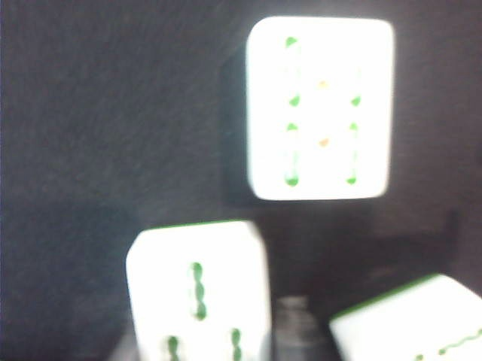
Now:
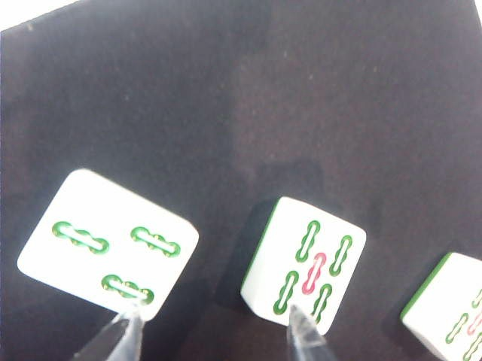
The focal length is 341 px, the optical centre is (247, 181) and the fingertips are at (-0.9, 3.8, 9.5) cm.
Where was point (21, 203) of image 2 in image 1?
out of view
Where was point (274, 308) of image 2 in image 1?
[287, 181]
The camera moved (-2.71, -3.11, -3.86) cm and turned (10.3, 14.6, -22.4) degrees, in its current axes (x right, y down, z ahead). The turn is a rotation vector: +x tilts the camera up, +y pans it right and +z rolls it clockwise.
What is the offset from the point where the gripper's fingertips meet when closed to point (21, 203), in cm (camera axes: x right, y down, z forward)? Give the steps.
In image 1: out of view, so can't triangulate
Depth by eye ≈ 11.5 cm
Right of the camera = (x − centre x) × depth / focal length = (21 − 247) × 11.5 / 341 = -7.6 cm
Down from the camera = (y − centre y) × depth / focal length = (203 − 181) × 11.5 / 341 = 0.7 cm
Offset = (right, down, depth) − fingertips = (-7.6, 0.7, 11.5) − (-0.9, 3.8, 9.5) = (-6.7, -3.1, 2.0) cm
Between the fingers? no
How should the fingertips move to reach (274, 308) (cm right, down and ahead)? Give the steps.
In image 1: (287, 181)
Lens distortion: small
Without the rotation = (287, 181) rotated by (-10.3, -14.6, 22.4) degrees = (186, 240)
Shift in x = 186 − 274 = -88 px
Pixels from centre = 186 − 247 = -61 px
Depth = (focal length × move right − pixels from centre × move ahead) / shift = (341 × (-2.71) − (-61) × (-3.86)) / (-88) = (-924.11 − 235.46) / (-88) = -1159.57 / (-88) = 13.2 cm
Right of the camera = (x − centre x) × depth / focal length = (274 − 247) × 13.2 / 341 = 1.0 cm
Down from the camera = (y − centre y) × depth / focal length = (308 − 181) × 13.2 / 341 = 4.9 cm
Offset = (right, down, depth) − fingertips = (1.0, 4.9, 13.2) − (-0.9, 3.8, 9.5) = (1.9, 1.1, 3.7) cm
Between the fingers? no
